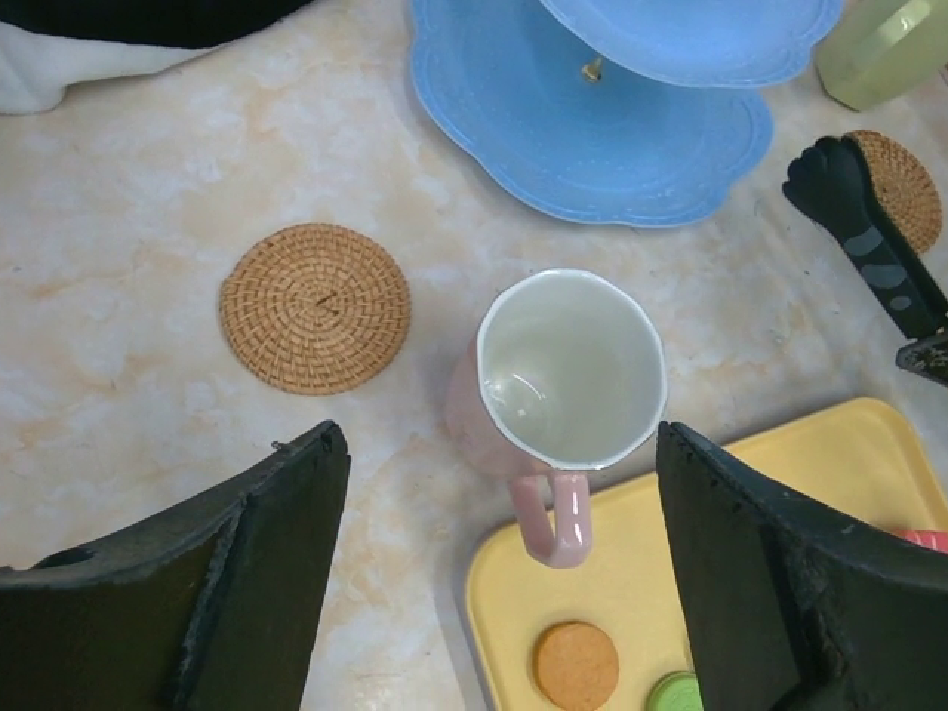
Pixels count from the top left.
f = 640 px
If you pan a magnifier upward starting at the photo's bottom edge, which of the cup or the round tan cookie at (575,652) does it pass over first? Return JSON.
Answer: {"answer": "the round tan cookie"}
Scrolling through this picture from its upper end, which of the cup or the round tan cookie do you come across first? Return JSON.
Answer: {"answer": "the cup"}
